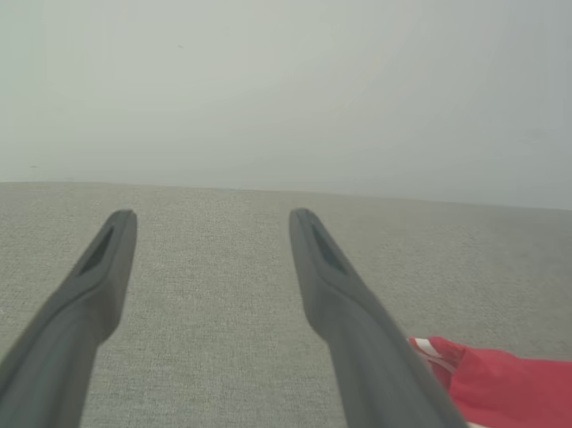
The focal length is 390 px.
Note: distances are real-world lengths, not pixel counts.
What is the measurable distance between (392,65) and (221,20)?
28.7cm

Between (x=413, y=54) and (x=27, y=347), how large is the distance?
2.299ft

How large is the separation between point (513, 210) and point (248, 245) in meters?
0.399

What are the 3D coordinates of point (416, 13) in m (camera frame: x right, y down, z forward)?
(0.203, -0.315, 0.622)

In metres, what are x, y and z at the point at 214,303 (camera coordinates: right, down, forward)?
(-0.056, 0.070, 0.305)

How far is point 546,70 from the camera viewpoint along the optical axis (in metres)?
0.696

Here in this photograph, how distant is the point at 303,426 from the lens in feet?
0.773

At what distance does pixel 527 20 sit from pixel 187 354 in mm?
722

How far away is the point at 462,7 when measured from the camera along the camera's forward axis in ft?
2.060

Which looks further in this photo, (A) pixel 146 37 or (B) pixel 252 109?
(B) pixel 252 109

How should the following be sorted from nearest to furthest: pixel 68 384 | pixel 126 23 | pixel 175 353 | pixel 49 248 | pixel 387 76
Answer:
pixel 68 384
pixel 175 353
pixel 49 248
pixel 126 23
pixel 387 76

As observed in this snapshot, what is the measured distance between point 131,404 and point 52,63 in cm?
58.0

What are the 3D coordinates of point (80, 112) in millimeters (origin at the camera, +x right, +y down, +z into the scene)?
(-352, -175, 620)

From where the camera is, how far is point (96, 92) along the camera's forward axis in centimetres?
60.8

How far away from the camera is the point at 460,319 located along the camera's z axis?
0.335 metres

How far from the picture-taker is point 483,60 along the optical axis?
0.673m

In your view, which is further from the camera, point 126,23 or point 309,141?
point 309,141

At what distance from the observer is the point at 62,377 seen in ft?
0.196

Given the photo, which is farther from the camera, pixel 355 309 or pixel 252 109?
pixel 252 109

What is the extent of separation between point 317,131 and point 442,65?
22.6 centimetres

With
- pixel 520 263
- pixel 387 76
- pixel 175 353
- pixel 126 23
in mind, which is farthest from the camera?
pixel 387 76

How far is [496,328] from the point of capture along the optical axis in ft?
1.092

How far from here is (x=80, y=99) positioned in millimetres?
609
